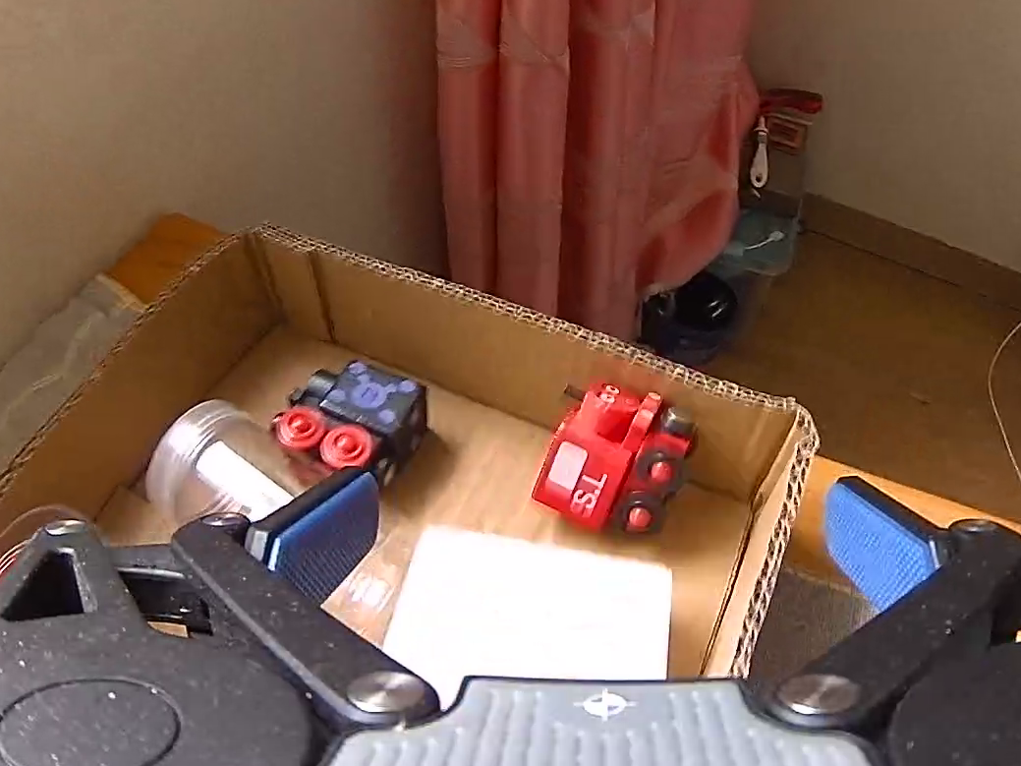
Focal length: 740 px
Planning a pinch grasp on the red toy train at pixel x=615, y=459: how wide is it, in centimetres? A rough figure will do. Best guess: 5 centimetres.
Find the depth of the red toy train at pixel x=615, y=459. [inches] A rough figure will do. Depth: 10 inches.
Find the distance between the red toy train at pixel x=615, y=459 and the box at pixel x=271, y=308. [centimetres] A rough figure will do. That's roughly 19 centimetres.
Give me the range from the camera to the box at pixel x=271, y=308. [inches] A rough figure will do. Maybe 13 inches.
